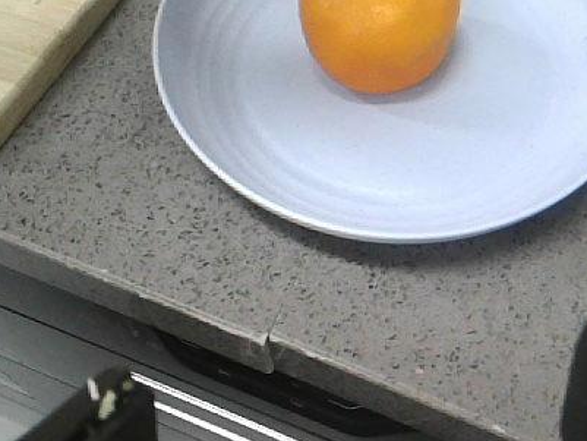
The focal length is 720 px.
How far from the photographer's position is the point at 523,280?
302 millimetres

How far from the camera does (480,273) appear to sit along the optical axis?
1.002 ft

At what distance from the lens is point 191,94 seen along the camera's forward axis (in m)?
0.338

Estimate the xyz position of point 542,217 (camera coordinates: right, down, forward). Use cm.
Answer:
(11.1, -0.1, 31.7)

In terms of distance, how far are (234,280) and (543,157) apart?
0.489 ft

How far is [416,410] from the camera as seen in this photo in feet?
0.939

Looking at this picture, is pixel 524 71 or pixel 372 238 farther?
pixel 524 71

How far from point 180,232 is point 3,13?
0.493 feet

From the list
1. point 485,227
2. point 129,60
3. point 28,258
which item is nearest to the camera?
point 485,227

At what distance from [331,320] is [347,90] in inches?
4.79

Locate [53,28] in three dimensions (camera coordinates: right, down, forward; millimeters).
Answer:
(-117, -94, 364)

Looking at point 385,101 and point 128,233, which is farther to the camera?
point 385,101

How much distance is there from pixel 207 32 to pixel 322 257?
13.3 cm

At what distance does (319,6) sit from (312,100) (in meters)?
0.051

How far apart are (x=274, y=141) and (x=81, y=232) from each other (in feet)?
0.312

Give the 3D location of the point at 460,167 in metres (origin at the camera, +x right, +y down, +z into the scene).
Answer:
(0.076, -0.024, 0.325)

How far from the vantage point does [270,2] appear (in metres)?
0.381

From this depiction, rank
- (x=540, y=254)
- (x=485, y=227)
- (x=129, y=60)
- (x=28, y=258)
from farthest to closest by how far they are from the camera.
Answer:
(x=129, y=60), (x=28, y=258), (x=540, y=254), (x=485, y=227)

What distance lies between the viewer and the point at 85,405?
0.099 metres

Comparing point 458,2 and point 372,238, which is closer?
point 372,238

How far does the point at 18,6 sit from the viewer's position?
0.373 meters

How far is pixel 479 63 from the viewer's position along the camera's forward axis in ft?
1.172

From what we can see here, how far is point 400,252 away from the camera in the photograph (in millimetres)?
313
